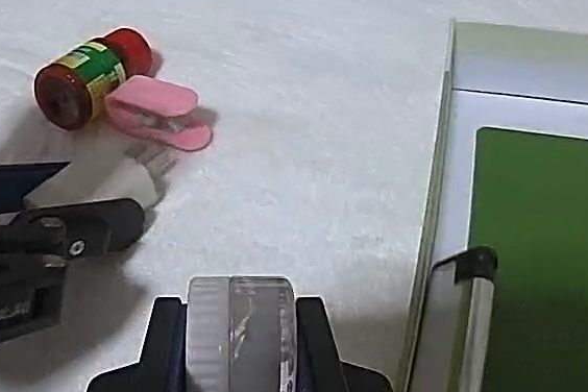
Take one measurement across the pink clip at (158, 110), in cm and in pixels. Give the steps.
Actual size: about 4.7 cm
Opposite edges: (108, 96), (210, 126)
Size in pixels = sqrt((210 - 108)^2 + (126 - 96)^2) = 106 px
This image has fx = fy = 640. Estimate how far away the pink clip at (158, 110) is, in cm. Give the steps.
Depth = focal length * actual size / size in pixels = 640 * 4.7 / 106 = 28.4 cm
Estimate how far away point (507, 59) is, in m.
0.238
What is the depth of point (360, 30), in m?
0.310
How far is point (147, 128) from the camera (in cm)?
27.2
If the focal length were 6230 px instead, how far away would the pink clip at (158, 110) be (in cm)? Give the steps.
Depth = focal length * actual size / size in pixels = 6230 * 4.7 / 106 = 276.2 cm
